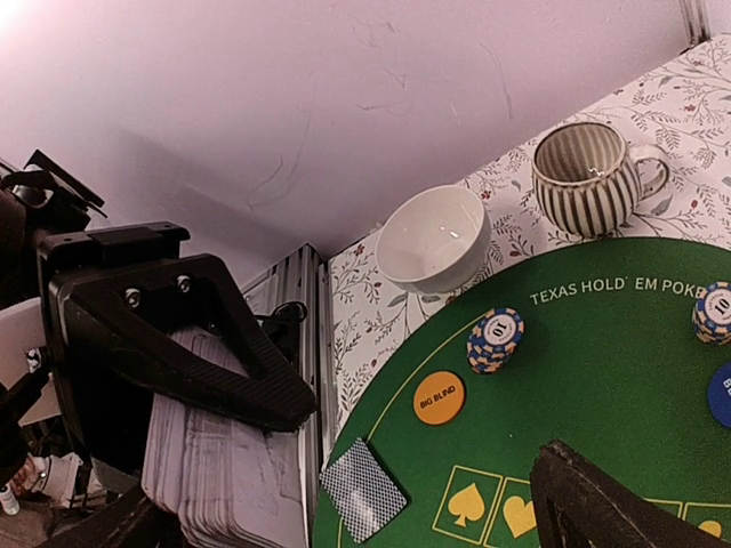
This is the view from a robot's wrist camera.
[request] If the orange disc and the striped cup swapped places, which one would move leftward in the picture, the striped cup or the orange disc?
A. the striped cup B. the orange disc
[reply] A. the striped cup
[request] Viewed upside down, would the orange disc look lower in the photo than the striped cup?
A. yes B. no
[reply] B. no
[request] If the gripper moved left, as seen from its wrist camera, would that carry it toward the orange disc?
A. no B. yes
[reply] A. no
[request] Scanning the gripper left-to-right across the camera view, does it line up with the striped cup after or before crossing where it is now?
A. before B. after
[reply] B. after
